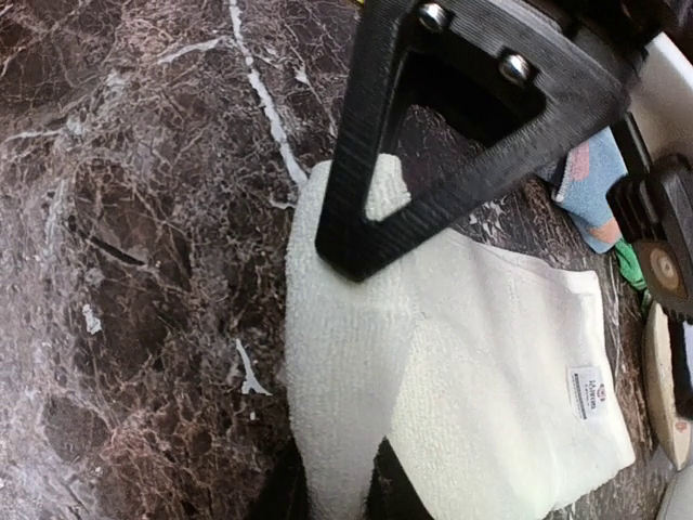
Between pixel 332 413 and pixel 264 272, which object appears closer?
pixel 332 413

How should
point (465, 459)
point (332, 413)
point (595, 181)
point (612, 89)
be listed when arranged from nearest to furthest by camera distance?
point (612, 89)
point (332, 413)
point (465, 459)
point (595, 181)

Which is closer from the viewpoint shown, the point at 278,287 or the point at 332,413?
the point at 332,413

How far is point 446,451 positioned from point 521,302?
0.098 m

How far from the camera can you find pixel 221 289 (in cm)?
10.3

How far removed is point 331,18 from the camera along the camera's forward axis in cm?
18.9

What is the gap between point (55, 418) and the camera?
0.221 ft

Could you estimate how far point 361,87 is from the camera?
79mm

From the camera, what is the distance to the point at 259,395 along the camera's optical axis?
9.8cm

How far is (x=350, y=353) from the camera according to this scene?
0.301ft

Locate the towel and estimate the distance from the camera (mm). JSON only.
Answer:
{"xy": [486, 368], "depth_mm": 138}

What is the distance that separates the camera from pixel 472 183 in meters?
0.077

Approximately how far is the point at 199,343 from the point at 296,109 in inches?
3.96

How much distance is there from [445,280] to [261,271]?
7.7 centimetres

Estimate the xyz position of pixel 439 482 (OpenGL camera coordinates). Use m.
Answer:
(0.033, -0.070, -0.100)

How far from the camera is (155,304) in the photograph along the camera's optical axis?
0.301ft

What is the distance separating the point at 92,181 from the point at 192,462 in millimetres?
84

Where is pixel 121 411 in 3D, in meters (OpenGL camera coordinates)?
(-0.054, -0.038, -0.077)
